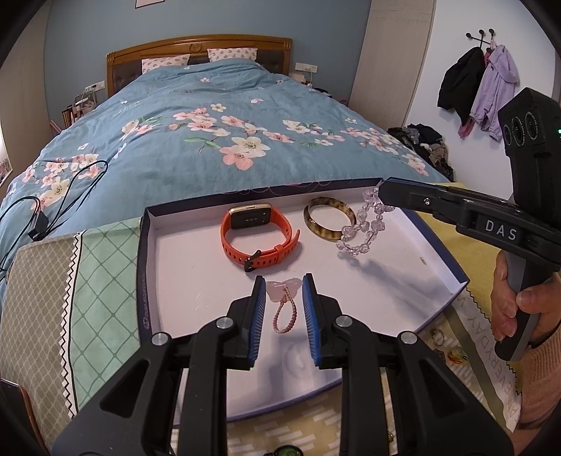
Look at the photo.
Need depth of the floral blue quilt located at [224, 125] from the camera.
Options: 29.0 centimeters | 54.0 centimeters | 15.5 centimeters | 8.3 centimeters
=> 54.0 centimeters
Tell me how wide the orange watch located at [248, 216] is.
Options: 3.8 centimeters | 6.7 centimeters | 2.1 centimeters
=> 6.7 centimeters
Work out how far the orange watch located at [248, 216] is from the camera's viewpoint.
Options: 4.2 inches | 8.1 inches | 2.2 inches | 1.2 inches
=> 8.1 inches
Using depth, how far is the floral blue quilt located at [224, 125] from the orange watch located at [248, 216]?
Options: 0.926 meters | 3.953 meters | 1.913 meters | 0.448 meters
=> 0.448 meters
